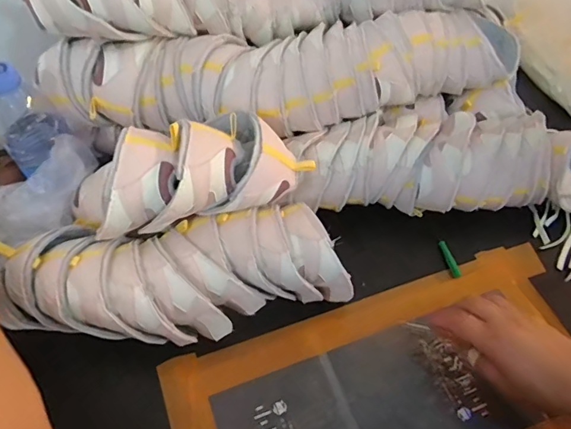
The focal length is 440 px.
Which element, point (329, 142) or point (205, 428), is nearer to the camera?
point (205, 428)

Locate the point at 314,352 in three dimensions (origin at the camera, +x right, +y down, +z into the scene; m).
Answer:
(0.031, 0.148, 0.478)

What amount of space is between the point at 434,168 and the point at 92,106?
0.398 m

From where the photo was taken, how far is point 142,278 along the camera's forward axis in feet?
1.345

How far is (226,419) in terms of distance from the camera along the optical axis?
445 mm

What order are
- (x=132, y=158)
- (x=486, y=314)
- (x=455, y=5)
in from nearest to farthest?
(x=132, y=158) → (x=486, y=314) → (x=455, y=5)

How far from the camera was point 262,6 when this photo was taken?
1.668 feet

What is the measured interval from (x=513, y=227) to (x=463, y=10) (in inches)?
11.15

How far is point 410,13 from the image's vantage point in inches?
21.08

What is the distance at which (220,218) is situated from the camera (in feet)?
1.470

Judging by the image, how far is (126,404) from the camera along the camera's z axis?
0.543 m

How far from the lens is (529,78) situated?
76.8cm

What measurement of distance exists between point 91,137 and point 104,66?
121 millimetres

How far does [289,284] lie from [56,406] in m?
0.302

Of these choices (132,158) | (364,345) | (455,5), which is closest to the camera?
(132,158)

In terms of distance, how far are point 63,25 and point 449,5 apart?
1.504ft

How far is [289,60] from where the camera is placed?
1.588 feet

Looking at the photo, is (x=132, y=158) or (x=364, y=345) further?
(x=364, y=345)

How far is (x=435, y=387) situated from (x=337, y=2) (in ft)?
1.508

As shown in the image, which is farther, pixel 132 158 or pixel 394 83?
pixel 394 83

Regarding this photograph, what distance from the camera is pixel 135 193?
0.394 meters

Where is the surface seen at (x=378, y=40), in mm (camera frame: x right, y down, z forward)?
(107, -198, 506)

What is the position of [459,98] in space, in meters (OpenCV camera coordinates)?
(0.238, -0.158, 0.605)
